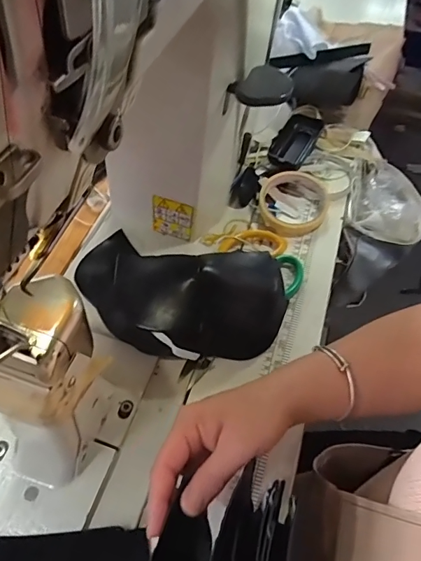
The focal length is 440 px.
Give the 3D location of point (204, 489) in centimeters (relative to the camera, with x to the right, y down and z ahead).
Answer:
(-0.4, 14.0, 29.4)

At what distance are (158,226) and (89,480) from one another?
0.287 meters

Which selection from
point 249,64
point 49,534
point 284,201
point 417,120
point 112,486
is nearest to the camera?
point 49,534

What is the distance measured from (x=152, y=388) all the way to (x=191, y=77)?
0.941 ft

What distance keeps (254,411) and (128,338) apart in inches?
5.84

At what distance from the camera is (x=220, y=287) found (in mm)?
416

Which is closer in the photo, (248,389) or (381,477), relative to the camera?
(248,389)

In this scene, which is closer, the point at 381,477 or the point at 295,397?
the point at 295,397

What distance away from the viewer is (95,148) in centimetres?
16.8

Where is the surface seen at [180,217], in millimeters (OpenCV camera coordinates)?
(-35, -73, 509)

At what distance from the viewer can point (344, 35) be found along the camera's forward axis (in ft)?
2.701

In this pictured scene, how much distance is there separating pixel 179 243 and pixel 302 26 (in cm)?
39.3

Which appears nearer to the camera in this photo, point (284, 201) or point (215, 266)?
point (215, 266)

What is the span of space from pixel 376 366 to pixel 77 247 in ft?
1.144

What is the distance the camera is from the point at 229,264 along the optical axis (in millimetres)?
433

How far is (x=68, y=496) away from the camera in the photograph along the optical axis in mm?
355

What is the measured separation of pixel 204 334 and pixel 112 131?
26.2 cm

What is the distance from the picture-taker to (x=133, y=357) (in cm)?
44.0

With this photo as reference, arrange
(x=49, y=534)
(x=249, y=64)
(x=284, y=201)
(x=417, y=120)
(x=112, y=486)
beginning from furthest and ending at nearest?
(x=417, y=120), (x=249, y=64), (x=284, y=201), (x=112, y=486), (x=49, y=534)

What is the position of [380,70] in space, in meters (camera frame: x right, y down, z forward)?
(0.293, -0.361, 0.756)

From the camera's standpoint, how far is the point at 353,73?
2.106ft

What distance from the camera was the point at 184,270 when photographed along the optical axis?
412 millimetres

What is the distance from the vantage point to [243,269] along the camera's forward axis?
442mm
